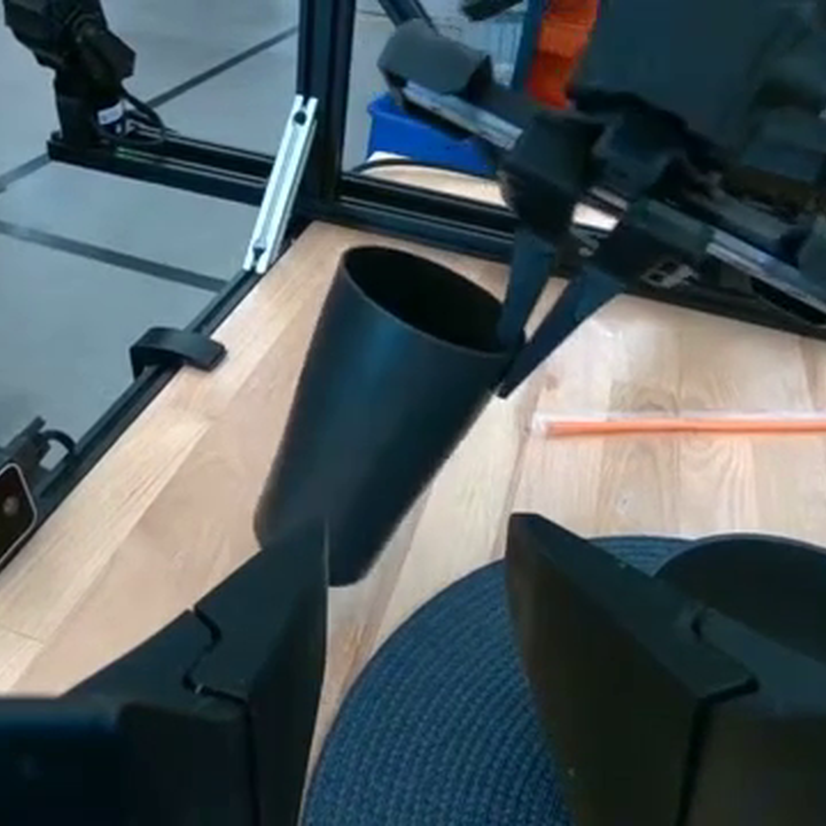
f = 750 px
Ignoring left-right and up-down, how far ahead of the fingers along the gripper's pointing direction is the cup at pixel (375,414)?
The cup at pixel (375,414) is 15.5 centimetres ahead.
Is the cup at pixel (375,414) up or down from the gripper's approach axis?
You'd move down.
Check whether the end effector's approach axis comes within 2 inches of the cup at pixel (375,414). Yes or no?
Yes
